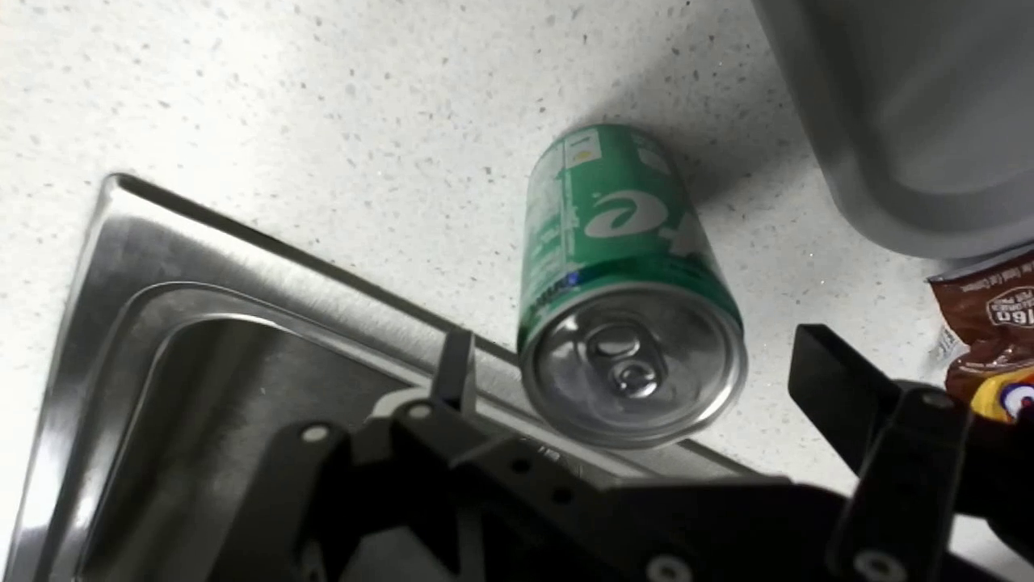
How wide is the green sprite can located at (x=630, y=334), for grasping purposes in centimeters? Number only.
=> 4.8
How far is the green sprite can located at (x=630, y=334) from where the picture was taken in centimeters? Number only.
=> 13.7
